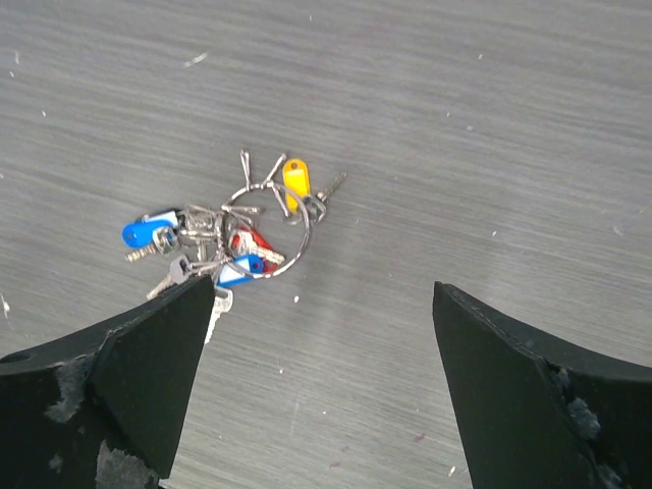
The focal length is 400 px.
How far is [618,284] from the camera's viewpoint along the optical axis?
314 millimetres

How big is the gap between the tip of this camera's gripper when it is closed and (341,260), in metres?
0.19

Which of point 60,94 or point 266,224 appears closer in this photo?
point 266,224

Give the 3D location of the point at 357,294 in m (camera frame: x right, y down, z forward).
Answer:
(0.025, 0.043, 0.335)

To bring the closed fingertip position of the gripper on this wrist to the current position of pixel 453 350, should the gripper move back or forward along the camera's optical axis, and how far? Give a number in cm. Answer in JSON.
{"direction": "back", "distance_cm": 2.3}

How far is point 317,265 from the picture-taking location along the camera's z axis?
341mm

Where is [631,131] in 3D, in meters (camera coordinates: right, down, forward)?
(0.249, -0.092, 0.323)

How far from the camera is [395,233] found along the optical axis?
0.34 m

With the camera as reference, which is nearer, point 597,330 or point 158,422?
point 158,422

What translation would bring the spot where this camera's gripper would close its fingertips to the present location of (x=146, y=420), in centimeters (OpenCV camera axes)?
(-4.3, 2.6, -5.0)

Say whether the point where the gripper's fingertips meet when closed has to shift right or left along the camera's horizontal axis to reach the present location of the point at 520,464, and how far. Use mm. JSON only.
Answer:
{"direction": "right", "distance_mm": 44}

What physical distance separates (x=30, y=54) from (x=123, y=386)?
44.9 centimetres

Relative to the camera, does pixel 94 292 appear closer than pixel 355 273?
No

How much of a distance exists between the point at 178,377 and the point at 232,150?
0.27 meters

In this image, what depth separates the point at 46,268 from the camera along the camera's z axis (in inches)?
14.50

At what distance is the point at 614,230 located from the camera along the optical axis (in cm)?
31.8

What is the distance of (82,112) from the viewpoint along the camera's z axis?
1.241ft

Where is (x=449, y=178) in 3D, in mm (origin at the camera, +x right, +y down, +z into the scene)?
(103, -55, 335)

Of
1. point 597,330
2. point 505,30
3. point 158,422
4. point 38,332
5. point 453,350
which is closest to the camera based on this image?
point 158,422

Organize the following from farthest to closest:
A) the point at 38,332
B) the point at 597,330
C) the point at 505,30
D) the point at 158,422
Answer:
the point at 38,332 → the point at 505,30 → the point at 597,330 → the point at 158,422

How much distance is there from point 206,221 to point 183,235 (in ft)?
0.08

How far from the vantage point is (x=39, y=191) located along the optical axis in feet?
1.23

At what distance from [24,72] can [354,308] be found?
1.291ft

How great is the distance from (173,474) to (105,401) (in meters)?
0.32

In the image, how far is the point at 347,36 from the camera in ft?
1.17

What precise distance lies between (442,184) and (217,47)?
24.2 centimetres

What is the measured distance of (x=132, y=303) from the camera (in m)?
0.36
